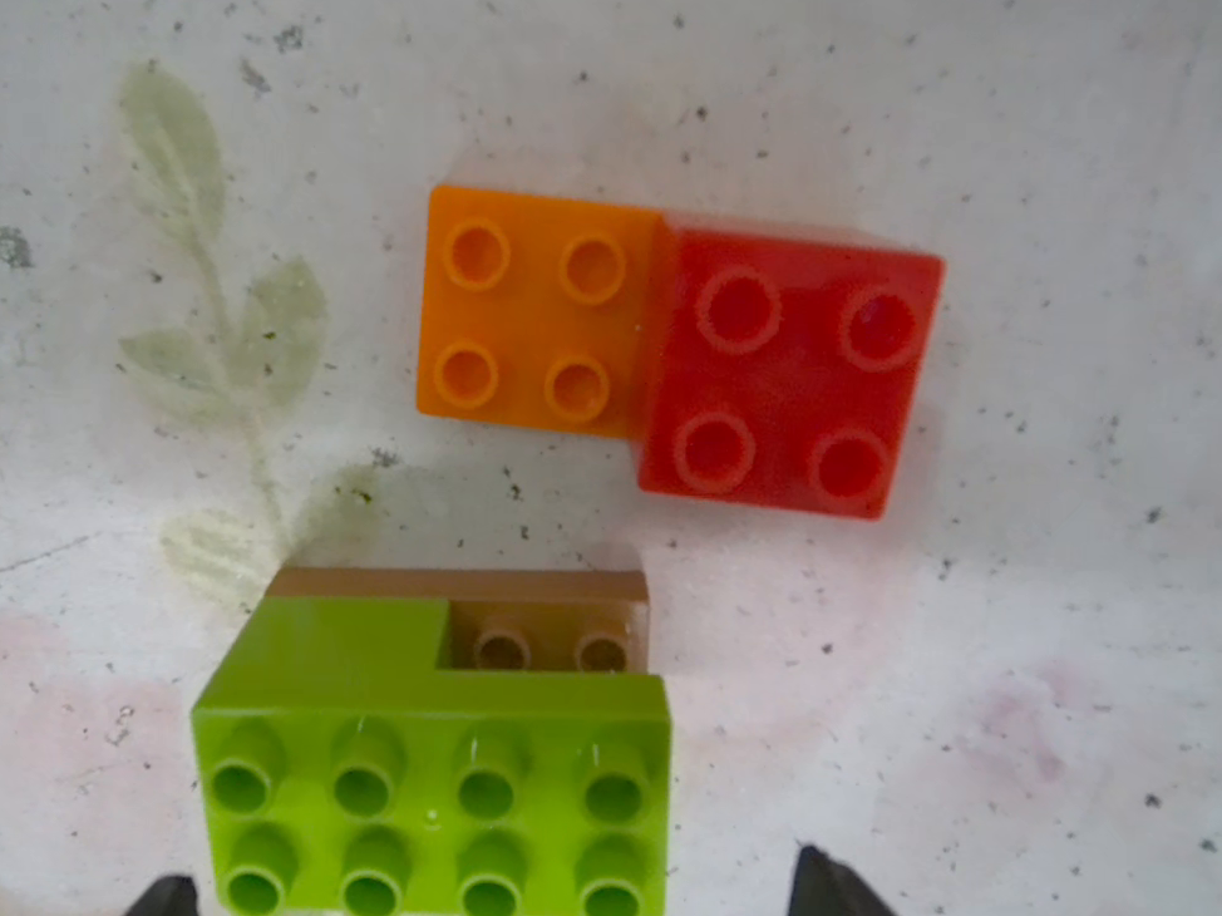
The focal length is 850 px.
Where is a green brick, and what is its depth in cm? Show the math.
Pixel: (408, 786)
Edge pixels: (197, 752), (668, 772)
Apparent span = √((668 - 197)² + (772 - 752)²) = 471 px
Actual span ≈ 6.2 cm
Distance = focal length × actual span / apparent span = 850 × 6.2 / 471 = 11.2 cm
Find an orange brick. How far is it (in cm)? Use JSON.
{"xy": [533, 279], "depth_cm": 12.0}
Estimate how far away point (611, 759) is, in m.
0.106
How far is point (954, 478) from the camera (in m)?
0.135
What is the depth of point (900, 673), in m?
0.146
